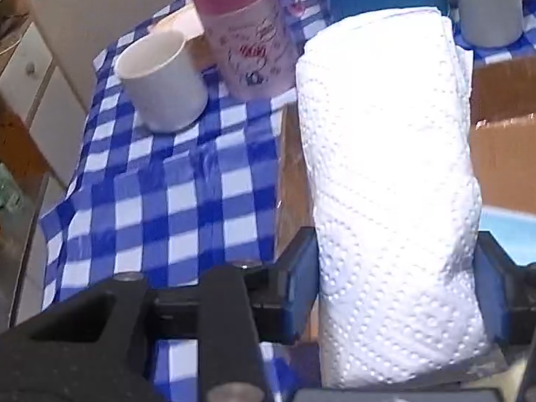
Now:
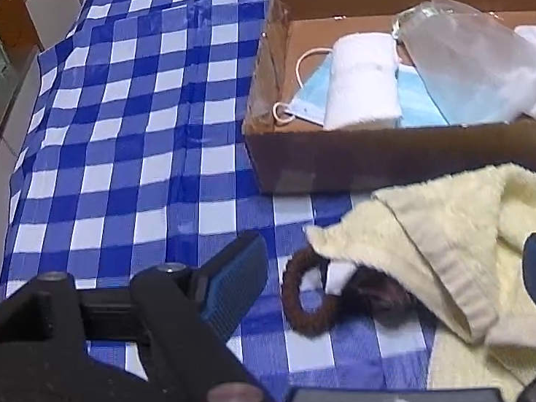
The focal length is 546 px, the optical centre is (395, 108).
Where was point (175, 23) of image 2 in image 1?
[179, 175]
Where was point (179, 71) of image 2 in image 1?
[193, 235]
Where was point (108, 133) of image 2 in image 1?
hidden
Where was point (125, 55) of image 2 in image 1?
[131, 217]
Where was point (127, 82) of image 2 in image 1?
[138, 251]
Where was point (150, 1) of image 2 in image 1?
[150, 144]
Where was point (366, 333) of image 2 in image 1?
out of view
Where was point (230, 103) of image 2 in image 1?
hidden
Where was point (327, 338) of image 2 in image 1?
out of view
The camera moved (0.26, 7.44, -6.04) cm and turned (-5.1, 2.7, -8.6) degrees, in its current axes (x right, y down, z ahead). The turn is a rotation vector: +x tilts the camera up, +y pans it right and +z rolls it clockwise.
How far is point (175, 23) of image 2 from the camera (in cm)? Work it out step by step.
In image 1: (179, 175)
Lens distortion: too large to triangulate
Depth by eye: about 52.2 cm
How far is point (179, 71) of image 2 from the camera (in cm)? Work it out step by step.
In image 1: (193, 235)
Lens distortion: too large to triangulate
Depth by eye: about 48.4 cm
